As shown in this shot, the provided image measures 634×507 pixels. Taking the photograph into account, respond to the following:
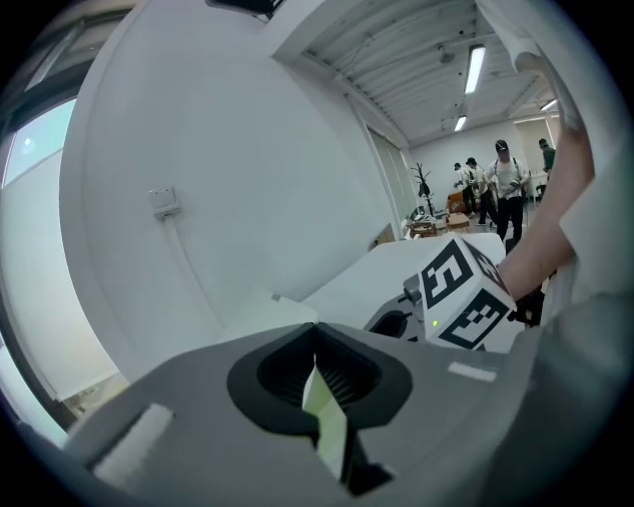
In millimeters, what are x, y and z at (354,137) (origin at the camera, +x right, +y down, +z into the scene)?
(362, -1129, 1228)

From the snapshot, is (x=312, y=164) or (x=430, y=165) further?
(x=430, y=165)

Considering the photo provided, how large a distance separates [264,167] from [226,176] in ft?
0.576

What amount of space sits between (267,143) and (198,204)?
1.405 ft

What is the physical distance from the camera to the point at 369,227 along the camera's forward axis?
114.6cm

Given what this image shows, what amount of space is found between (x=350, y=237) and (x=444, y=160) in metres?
4.592

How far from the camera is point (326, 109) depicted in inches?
38.31

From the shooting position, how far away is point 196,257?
0.397 metres

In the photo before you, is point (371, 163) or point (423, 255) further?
point (371, 163)

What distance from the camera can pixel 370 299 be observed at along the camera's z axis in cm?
42.4

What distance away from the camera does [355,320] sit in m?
0.364

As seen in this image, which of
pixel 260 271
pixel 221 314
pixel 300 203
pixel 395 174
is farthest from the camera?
pixel 395 174

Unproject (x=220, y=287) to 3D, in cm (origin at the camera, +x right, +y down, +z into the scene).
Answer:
(-31.3, 11.3, 43.9)

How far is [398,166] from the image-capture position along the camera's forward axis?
10.134ft

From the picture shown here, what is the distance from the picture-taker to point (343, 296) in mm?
492

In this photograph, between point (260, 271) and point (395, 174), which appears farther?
point (395, 174)

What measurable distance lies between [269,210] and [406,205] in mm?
3360

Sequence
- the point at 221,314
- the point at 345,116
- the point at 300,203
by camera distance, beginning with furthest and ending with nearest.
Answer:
the point at 345,116 > the point at 300,203 > the point at 221,314

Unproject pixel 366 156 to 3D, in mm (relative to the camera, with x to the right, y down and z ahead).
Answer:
(503, -992, 1343)

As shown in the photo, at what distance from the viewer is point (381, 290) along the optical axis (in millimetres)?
443

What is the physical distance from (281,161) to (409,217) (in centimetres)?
333.2

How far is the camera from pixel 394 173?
2692mm

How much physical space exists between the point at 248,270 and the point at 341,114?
162.4cm
